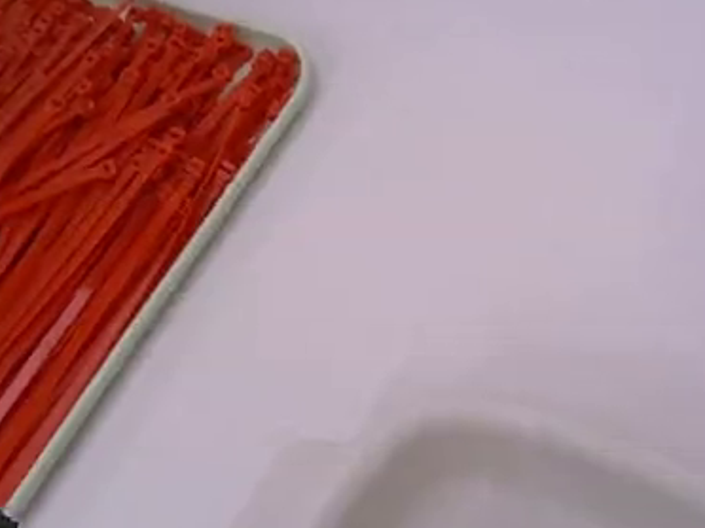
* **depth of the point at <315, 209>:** 345 mm.
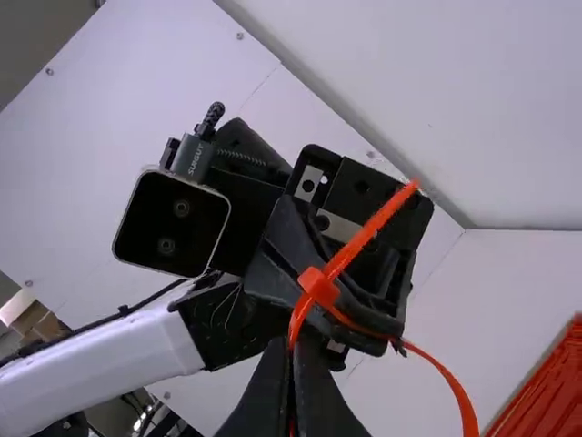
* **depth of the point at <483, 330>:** 590 mm.
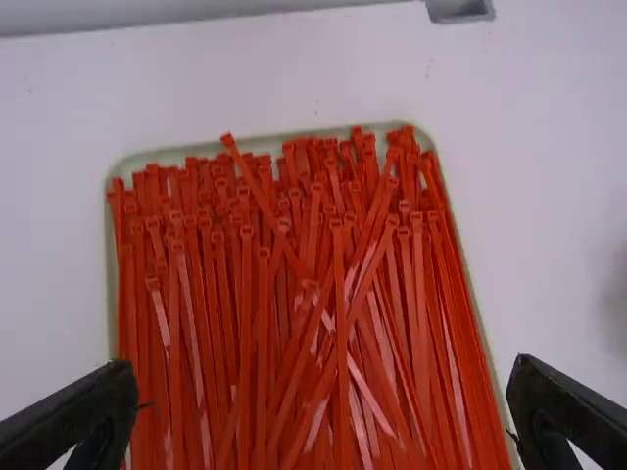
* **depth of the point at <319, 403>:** 249 mm.
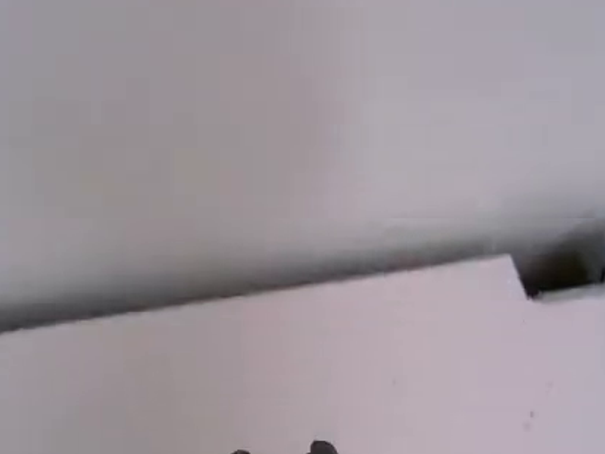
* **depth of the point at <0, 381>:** 272 mm.
